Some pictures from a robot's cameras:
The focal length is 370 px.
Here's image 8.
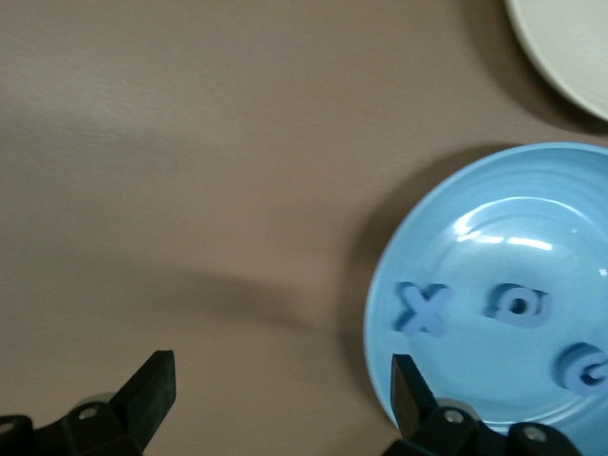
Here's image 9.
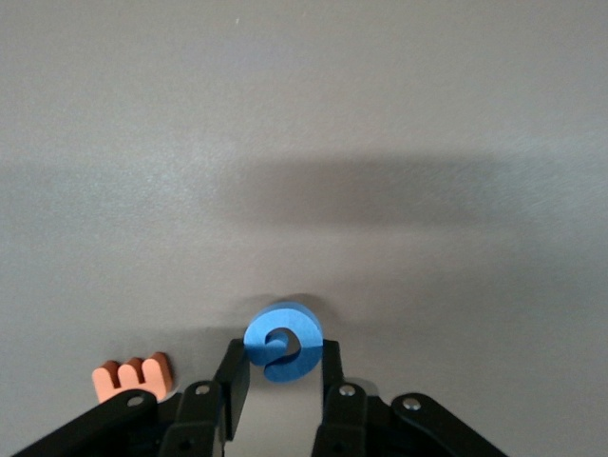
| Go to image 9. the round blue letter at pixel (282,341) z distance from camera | 148 millimeters. |
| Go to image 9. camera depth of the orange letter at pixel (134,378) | 164 millimeters. |
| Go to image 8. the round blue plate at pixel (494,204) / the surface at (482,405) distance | 127 millimeters. |
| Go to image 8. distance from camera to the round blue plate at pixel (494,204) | 211 millimeters. |
